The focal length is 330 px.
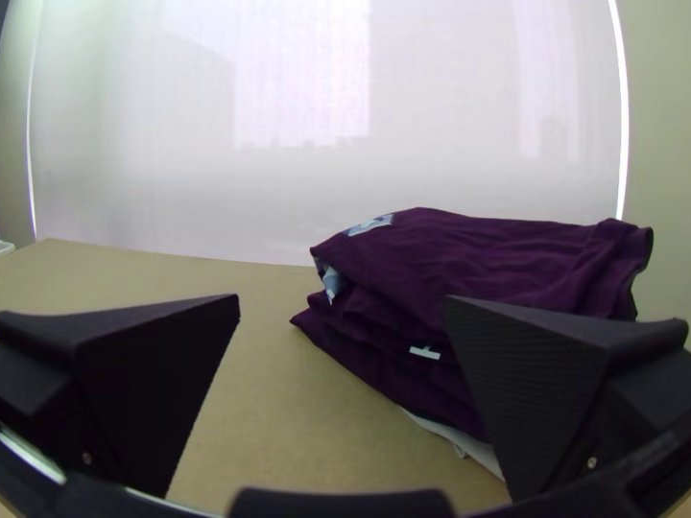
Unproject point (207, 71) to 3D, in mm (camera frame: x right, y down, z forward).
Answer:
(-316, -417, 612)

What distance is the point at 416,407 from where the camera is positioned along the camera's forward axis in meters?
0.238

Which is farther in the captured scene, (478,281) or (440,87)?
(440,87)

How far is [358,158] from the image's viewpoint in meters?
0.638

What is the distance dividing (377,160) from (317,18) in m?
0.335

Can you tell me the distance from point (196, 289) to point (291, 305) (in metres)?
0.160

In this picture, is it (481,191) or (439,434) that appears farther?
(481,191)

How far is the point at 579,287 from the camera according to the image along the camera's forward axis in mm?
149

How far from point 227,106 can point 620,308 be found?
0.741 m

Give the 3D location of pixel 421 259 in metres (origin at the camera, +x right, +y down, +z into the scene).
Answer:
(0.064, 0.001, 0.274)

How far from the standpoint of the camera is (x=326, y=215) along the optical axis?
0.684 m

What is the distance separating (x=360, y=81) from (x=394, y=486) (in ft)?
2.126

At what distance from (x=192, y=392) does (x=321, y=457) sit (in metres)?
0.173

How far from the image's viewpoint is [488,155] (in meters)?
0.599

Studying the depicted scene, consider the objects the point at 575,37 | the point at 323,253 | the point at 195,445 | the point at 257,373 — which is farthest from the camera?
the point at 575,37

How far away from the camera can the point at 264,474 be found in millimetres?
190

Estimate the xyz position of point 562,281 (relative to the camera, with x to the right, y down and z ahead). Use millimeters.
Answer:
(126, 17, 163)

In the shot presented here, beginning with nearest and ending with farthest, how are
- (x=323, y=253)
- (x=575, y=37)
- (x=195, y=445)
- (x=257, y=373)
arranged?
1. (x=195, y=445)
2. (x=257, y=373)
3. (x=323, y=253)
4. (x=575, y=37)

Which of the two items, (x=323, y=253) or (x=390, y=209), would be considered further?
(x=390, y=209)

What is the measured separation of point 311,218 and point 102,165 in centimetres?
64.3

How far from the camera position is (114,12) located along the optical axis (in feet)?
1.872

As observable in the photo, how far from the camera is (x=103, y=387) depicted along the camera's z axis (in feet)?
0.151

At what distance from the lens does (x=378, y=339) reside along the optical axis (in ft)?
0.873
